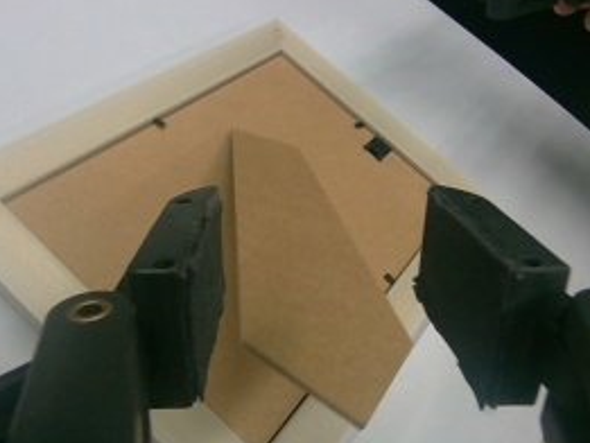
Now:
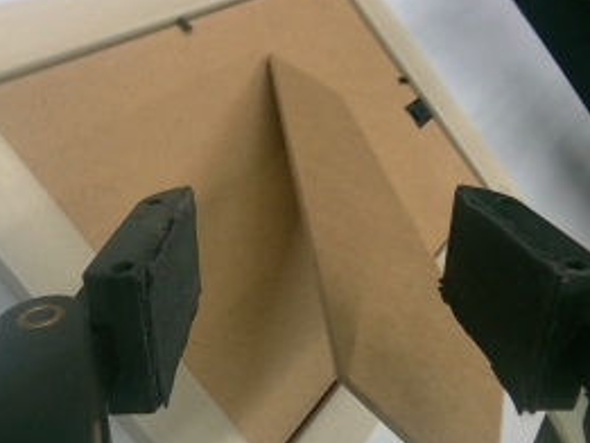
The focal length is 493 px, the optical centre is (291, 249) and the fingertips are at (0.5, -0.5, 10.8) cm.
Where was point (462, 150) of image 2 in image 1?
[424, 172]
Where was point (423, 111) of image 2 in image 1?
[382, 147]
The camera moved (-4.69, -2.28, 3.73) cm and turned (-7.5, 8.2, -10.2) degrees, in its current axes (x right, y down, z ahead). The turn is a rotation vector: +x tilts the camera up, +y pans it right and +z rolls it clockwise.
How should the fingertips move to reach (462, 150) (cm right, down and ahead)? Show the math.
Match in image 1: (424, 172)
Lens distortion: small
With the camera's turn undone = (424, 172) rotated by (7.5, -8.2, 10.2) degrees = (370, 127)
Parallax in x = 370 - 462 = -92 px
Pixels from centre = 370 - 291 = 79 px
Depth = (focal length × move right - pixels from centre × move ahead) / parallax = (493 × (-4.69) - 79 × 3.73) / (-92) = (-2312.17 - 294.67) / (-92) = -2606.84 / (-92) = 28.3 cm
Right of the camera = (x - centre x) × depth / focal length = (462 - 291) × 28.3 / 493 = 9.8 cm
Down from the camera = (y - centre y) × depth / focal length = (150 - 249) × 28.3 / 493 = -5.7 cm
Offset = (right, down, depth) - fingertips = (9.8, -5.7, 28.3) - (0.5, -0.5, 10.8) = (9.3, -5.2, 17.5) cm
Between the fingers? no
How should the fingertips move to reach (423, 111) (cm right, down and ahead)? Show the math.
Match in image 1: (382, 147)
Lens distortion: small
With the camera's turn undone = (382, 147) rotated by (7.5, -8.2, 10.2) degrees = (335, 92)
Parallax in x = 335 - 423 = -88 px
Pixels from centre = 335 - 291 = 44 px
Depth = (focal length × move right - pixels from centre × move ahead) / parallax = (493 × (-4.69) - 44 × 3.73) / (-88) = (-2312.17 - 164.12) / (-88) = -2476.29 / (-88) = 28.1 cm
Right of the camera = (x - centre x) × depth / focal length = (423 - 291) × 28.1 / 493 = 7.5 cm
Down from the camera = (y - centre y) × depth / focal length = (111 - 249) × 28.1 / 493 = -7.9 cm
Offset = (right, down, depth) - fingertips = (7.5, -7.9, 28.1) - (0.5, -0.5, 10.8) = (7.0, -7.4, 17.3) cm
Between the fingers? no
